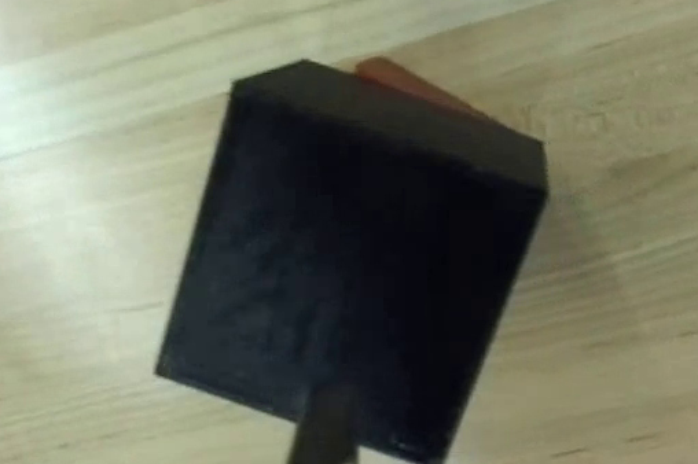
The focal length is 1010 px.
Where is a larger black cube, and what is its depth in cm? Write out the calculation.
Location: (373, 203)
Endpoints: (201, 207), (502, 308)
Size in the image = sqrt((502 - 201)**2 + (308 - 207)**2) = 317 px
Actual size ~ 6.4 cm
Distance from the camera = focal length * actual size / size in the image = 1010 * 6.4 / 317 = 20.4 cm
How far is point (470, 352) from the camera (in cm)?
20.8
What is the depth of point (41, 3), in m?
0.32
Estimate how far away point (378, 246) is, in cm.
20.3
